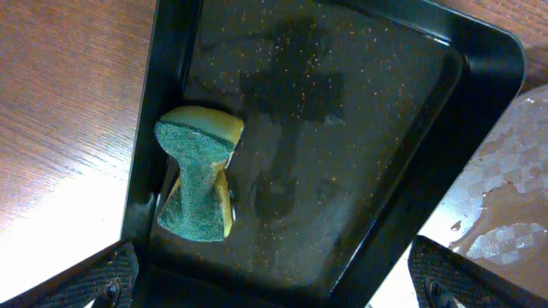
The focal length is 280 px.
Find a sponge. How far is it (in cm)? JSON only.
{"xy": [197, 131], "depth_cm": 16.8}
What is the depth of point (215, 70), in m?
0.188
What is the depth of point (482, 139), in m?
0.150
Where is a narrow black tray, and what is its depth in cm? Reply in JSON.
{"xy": [341, 180], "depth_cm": 21.4}
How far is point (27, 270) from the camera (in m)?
0.274
